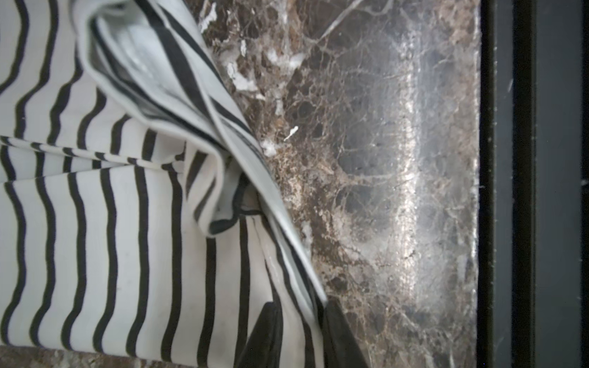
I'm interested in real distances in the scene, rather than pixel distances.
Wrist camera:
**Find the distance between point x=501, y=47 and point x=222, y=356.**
Around 19.5 cm.

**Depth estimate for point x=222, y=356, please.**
Around 12.0 cm.

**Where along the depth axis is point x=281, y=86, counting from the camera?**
Around 12.3 cm.

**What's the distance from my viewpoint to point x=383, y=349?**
Around 11.9 cm.

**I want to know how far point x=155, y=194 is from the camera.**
Around 12.2 cm.

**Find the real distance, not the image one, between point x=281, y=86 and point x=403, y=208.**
Around 8.5 cm.

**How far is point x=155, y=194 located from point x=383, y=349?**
Around 13.6 cm.

